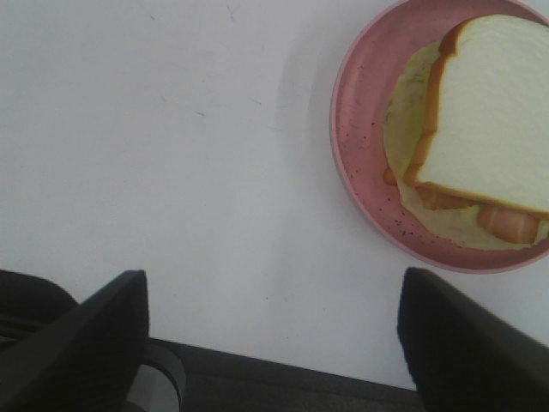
lateral and vertical end effector move to the sandwich seen at (488, 121) ... 14.7 cm to the right, 1.2 cm up
the pink plate seen at (359, 163) approach depth from the gripper tips ... 20.5 cm
gripper approach distance the sandwich seen at (488, 121) ... 18.1 cm
